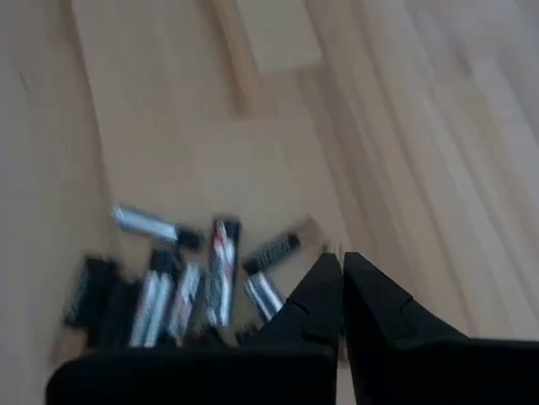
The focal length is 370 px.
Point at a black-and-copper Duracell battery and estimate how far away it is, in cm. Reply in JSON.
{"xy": [225, 225], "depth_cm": 17.8}
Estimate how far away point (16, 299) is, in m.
0.166
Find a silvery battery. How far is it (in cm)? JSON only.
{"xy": [263, 293], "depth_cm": 17.2}
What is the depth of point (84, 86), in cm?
19.7
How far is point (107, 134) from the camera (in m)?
0.192
